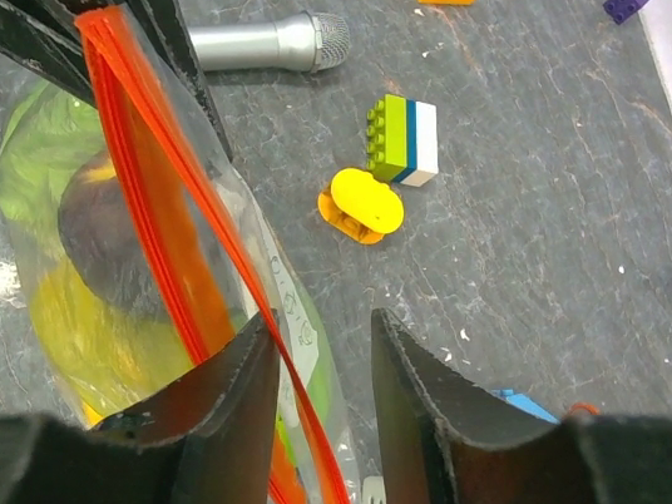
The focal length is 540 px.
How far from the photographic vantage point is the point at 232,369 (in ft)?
0.322

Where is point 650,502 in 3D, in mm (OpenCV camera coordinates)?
(18, 14, 31)

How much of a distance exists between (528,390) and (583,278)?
0.130m

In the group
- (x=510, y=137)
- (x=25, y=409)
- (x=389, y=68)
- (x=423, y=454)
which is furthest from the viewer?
(x=510, y=137)

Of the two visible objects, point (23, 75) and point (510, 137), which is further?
point (510, 137)

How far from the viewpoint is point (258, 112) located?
44.1 cm

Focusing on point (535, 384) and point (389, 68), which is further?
point (389, 68)

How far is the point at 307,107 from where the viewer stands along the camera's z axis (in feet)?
1.504

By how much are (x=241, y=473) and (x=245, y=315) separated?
0.054 metres

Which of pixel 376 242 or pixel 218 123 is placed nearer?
pixel 218 123

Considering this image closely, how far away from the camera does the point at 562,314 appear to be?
0.498 metres

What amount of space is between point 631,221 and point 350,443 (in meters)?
0.382

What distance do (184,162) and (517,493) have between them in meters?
0.086

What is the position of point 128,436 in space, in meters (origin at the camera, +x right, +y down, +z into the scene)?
(-0.026, 0.024, 0.068)

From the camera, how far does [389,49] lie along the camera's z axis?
1.661ft

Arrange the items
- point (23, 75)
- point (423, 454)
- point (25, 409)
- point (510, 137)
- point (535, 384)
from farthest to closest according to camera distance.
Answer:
point (510, 137)
point (535, 384)
point (23, 75)
point (25, 409)
point (423, 454)

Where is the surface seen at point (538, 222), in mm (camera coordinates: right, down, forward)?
(193, -28, 517)

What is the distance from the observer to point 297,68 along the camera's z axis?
44.0 centimetres

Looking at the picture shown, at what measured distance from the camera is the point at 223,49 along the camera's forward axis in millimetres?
409

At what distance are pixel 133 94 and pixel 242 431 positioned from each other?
0.063 meters

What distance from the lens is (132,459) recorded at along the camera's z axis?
0.143ft

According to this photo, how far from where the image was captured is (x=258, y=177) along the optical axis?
1.397ft

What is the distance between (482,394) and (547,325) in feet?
1.434
